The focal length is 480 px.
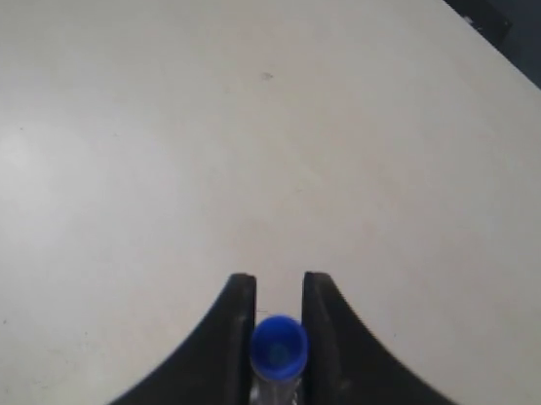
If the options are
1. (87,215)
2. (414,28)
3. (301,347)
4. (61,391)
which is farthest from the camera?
(414,28)

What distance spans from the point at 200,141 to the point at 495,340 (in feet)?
0.710

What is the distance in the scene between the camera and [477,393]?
26.4cm

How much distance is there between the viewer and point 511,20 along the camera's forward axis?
2.265ft

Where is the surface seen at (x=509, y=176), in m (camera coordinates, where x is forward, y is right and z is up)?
(0.334, 0.167, 0.018)

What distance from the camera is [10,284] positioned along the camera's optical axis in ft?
0.861

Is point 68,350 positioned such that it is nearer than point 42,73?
Yes

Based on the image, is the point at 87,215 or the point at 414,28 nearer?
the point at 87,215

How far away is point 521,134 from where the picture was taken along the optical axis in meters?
0.354

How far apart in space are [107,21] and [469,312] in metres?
0.320

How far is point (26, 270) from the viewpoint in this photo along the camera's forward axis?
267 millimetres

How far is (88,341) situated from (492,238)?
0.813 feet

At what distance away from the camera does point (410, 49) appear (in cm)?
38.3

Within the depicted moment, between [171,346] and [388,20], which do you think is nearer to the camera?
[171,346]

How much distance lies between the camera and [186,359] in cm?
8.0

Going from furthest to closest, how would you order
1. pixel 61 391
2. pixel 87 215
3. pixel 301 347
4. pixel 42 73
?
pixel 42 73
pixel 87 215
pixel 61 391
pixel 301 347

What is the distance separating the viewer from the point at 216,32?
14.48 inches

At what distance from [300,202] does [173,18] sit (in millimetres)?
182

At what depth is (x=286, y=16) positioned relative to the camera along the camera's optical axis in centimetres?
38.5

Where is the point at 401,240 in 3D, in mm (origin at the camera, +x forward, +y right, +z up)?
(302, 82, -24)

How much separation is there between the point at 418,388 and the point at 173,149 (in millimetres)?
263

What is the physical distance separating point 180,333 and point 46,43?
22.9cm

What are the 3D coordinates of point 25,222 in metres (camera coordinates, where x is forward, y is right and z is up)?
(0.279, -0.139, -0.011)
